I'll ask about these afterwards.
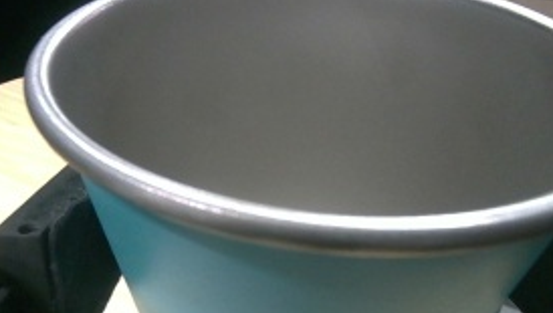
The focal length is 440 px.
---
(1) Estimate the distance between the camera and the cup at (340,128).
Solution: 116 millimeters.
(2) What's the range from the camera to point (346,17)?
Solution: Roughly 100 millimeters from the viewpoint.
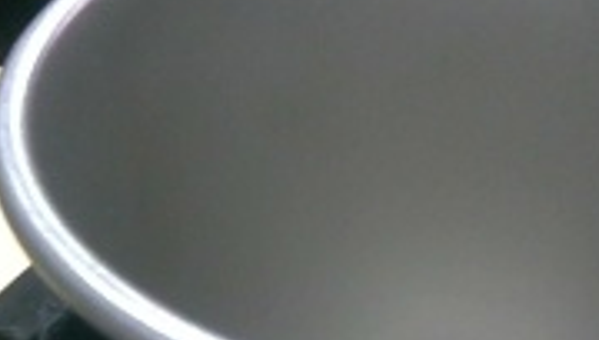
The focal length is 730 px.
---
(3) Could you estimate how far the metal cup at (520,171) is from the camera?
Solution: Somewhere near 110 millimeters.
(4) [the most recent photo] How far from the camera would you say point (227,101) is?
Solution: I'd estimate 94 millimeters.
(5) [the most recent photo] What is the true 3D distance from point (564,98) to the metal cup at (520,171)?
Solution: That's roughly 15 millimeters.
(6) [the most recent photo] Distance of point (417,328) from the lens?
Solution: Depth: 129 millimeters.
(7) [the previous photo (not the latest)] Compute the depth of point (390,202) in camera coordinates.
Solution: It's roughly 115 millimeters from the lens.
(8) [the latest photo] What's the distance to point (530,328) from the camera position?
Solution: Its depth is about 122 millimeters.
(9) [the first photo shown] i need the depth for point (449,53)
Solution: About 92 millimeters.
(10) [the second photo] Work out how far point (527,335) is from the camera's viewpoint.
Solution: The depth is 122 millimeters.
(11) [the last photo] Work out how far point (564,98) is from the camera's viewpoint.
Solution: Looks like 100 millimeters.
